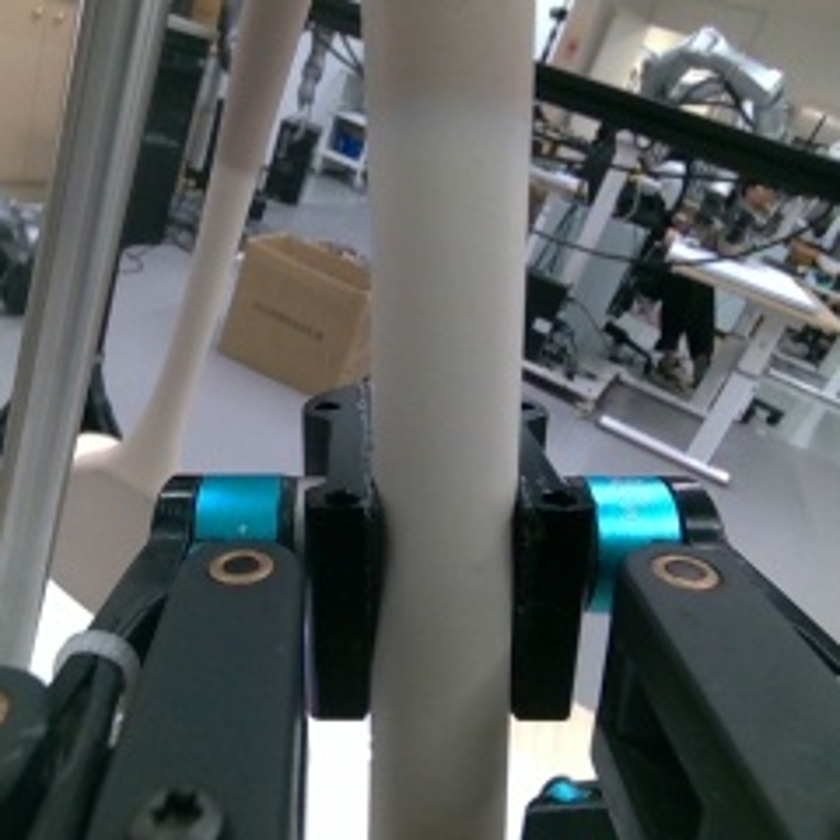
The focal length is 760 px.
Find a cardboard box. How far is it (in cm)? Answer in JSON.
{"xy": [299, 313], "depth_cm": 216.1}
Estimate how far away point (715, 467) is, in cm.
314.3
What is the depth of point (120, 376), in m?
2.125
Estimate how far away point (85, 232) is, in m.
0.184
